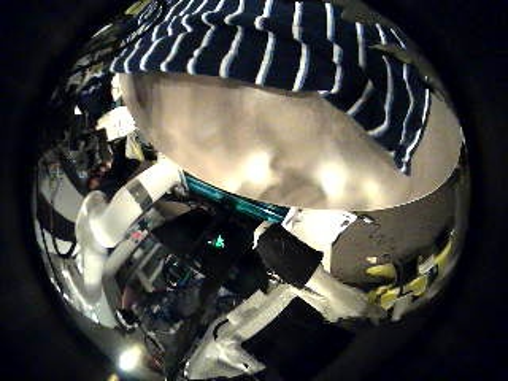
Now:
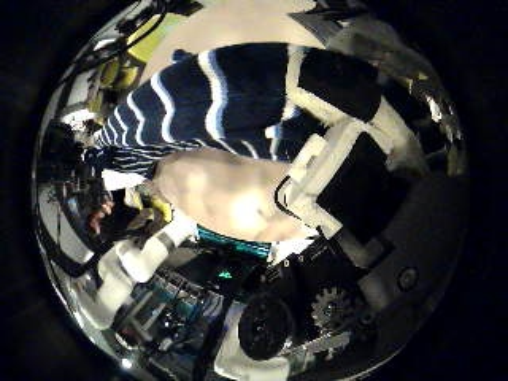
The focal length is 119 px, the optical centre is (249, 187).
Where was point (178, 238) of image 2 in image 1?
[157, 190]
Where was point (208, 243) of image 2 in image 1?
[200, 197]
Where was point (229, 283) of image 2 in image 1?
[219, 256]
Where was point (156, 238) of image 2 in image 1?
[126, 190]
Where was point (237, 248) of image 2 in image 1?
[237, 207]
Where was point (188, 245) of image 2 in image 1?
[174, 198]
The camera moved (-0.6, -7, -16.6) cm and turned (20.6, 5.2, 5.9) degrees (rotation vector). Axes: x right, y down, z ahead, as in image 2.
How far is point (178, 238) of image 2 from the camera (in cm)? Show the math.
Same point in image 1: (157, 190)
Lens distortion: too large to triangulate
Estimated depth ≈ 40.5 cm
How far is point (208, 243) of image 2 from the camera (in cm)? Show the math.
Same point in image 1: (200, 197)
Lens distortion: too large to triangulate
Estimated depth ≈ 51.5 cm
